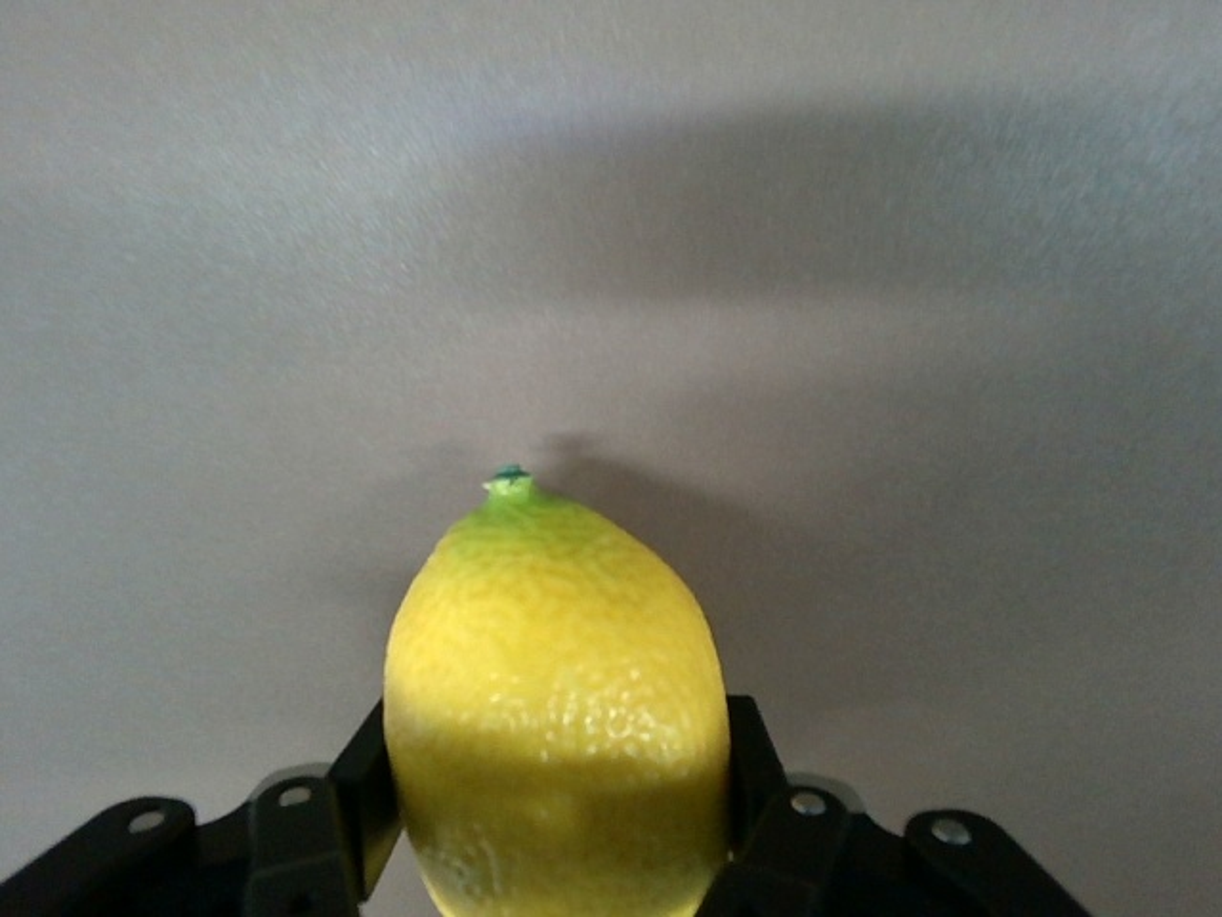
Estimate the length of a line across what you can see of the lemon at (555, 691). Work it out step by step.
True size ≈ 6.0 cm
Edge pixels: (384, 691), (724, 691)
Apparent size = 724 - 384 = 340 px
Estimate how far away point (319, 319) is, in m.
0.151
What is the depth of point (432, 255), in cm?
14.6
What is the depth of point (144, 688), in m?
0.183
